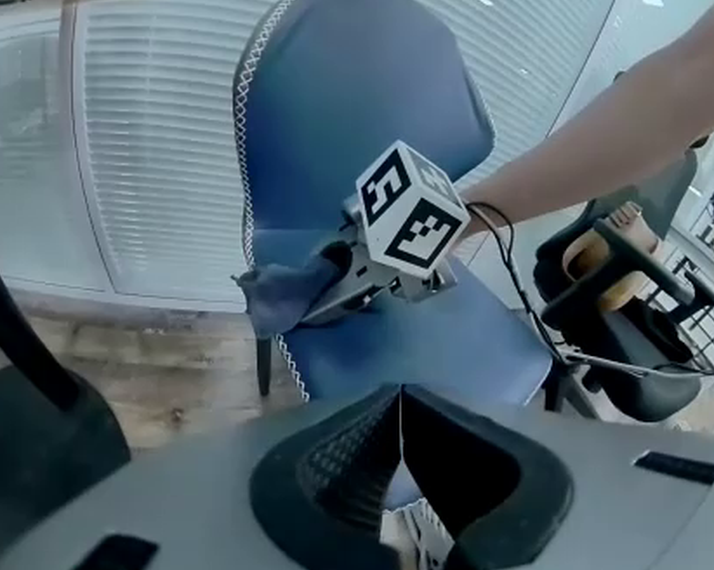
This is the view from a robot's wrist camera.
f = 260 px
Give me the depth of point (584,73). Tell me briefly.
0.384 m.
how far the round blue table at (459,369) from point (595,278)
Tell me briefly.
This photo doesn't show any round blue table.
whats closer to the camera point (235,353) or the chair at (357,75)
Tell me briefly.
the chair at (357,75)
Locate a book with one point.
I don't see a book.
